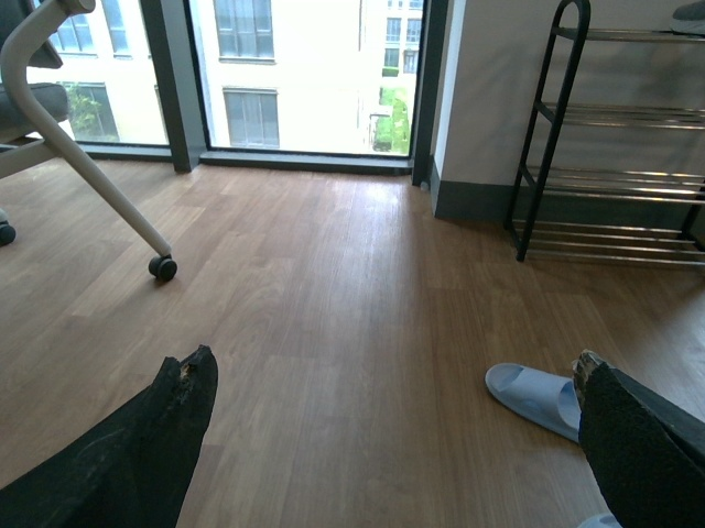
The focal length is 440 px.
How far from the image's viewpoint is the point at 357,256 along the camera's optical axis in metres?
1.09

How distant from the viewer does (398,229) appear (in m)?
1.21

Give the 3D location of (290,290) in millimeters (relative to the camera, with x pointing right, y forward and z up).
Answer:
(-134, 967, -46)

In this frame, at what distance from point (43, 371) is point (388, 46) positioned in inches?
56.70

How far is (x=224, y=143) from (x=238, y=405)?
136.5 cm

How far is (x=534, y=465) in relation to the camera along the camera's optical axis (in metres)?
0.62

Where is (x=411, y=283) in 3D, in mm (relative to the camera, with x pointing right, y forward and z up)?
(135, 994, -30)

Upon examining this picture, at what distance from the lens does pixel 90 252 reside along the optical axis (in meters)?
1.10

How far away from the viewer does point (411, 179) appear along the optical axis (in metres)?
1.51

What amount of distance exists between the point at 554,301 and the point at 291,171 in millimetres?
1021

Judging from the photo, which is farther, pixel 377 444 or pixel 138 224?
pixel 138 224

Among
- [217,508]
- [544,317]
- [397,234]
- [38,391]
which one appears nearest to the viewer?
[217,508]

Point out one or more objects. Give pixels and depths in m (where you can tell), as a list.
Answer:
- rack (617,182)
- slide (534,399): 0.679 m
- caster (163,267): 0.981 m

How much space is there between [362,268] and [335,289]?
0.10m

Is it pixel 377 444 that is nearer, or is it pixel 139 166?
pixel 377 444

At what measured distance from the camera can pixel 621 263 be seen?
3.512ft

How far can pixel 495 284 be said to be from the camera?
99.0 centimetres

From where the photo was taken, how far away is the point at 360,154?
5.657 feet
